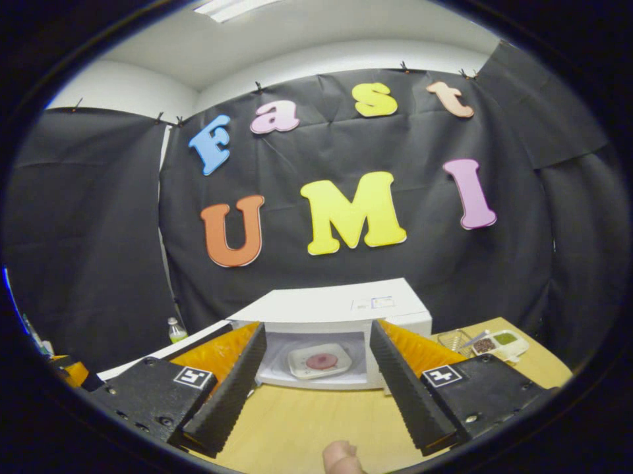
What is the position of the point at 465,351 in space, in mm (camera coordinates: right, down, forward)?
(399, 337, 373)

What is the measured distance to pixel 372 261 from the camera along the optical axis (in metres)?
0.718

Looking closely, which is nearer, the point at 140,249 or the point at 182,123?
the point at 140,249

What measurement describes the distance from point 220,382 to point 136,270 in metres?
0.966

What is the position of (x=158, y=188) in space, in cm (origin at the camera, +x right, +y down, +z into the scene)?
(-80.3, -28.8, 83.6)

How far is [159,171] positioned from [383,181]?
1.088 metres

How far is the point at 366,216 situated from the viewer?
734 millimetres

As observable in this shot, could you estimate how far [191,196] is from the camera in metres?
0.858

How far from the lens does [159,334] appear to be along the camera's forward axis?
2.218 ft

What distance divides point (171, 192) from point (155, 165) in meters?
0.216

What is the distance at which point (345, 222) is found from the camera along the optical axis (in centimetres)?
74.7

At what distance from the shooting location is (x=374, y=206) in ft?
2.388

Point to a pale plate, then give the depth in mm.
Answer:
(305, 368), 443 mm

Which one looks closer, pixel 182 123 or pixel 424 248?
pixel 424 248

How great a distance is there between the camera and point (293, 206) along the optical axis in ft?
2.580

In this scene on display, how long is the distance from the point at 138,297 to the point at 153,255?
237 mm

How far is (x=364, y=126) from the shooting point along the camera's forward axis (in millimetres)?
746

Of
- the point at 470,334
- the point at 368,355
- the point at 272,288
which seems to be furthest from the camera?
the point at 272,288
